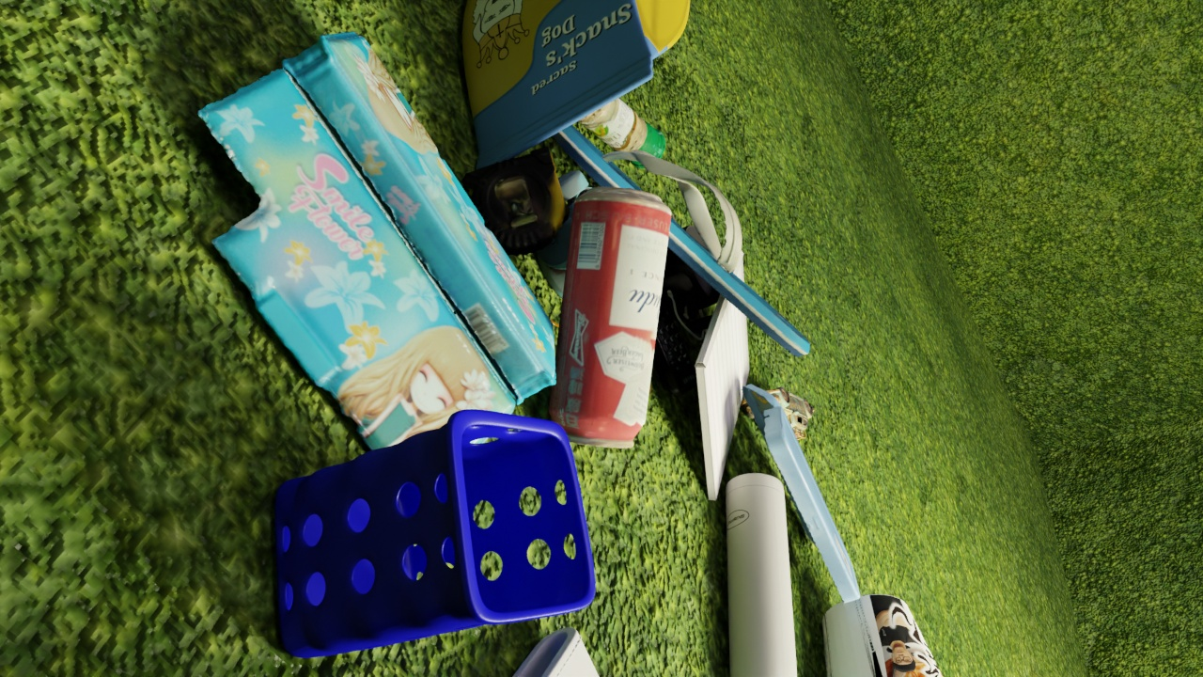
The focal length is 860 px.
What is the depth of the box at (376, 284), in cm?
47.7
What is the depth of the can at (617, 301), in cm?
58.5
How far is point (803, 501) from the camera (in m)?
0.820
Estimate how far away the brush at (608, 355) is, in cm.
66.4
